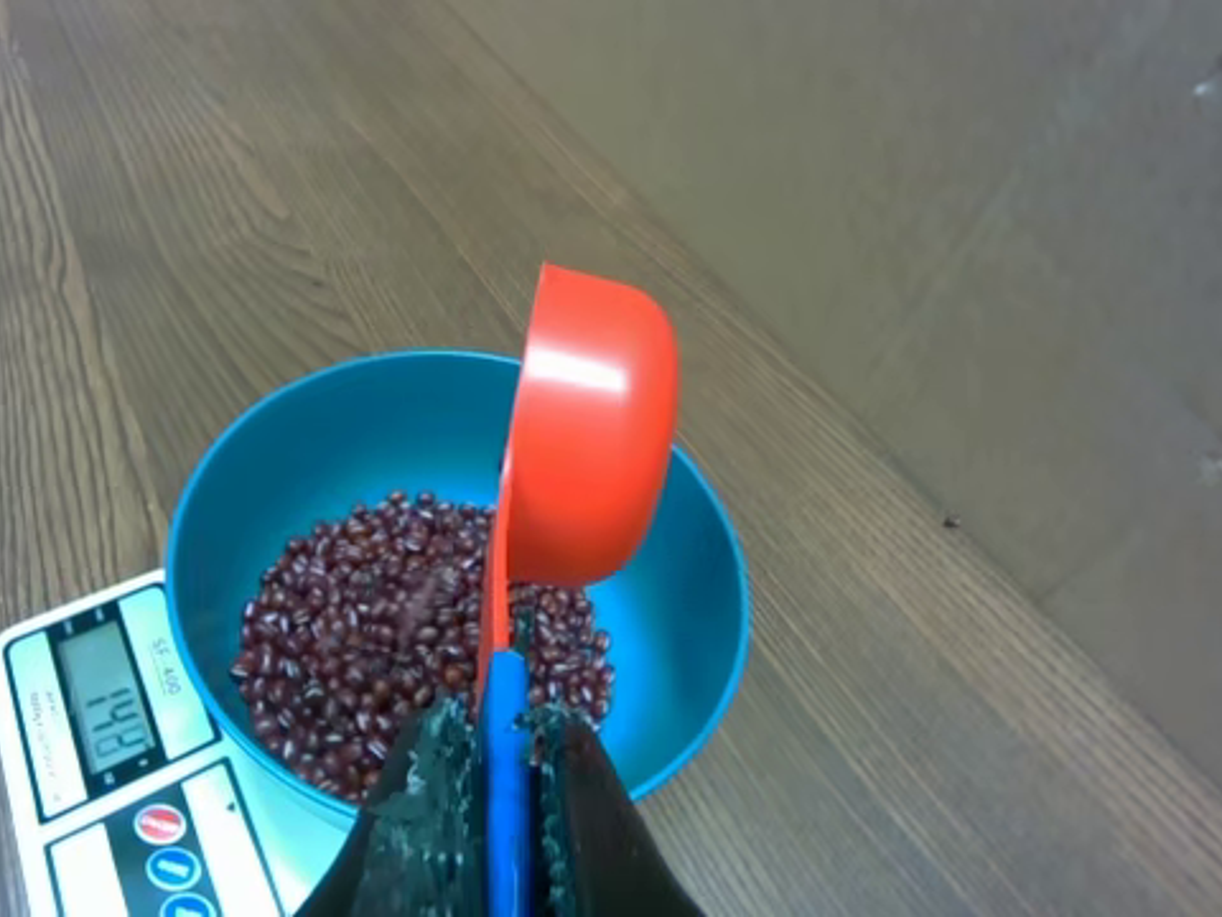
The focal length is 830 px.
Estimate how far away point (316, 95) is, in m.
0.626
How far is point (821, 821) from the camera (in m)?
0.316
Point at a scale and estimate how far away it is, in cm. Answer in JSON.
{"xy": [164, 831], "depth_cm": 25.1}
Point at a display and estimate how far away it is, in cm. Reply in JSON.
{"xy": [108, 704], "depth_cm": 27.5}
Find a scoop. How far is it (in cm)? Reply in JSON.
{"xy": [594, 403], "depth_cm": 13.9}
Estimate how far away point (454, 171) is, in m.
0.590
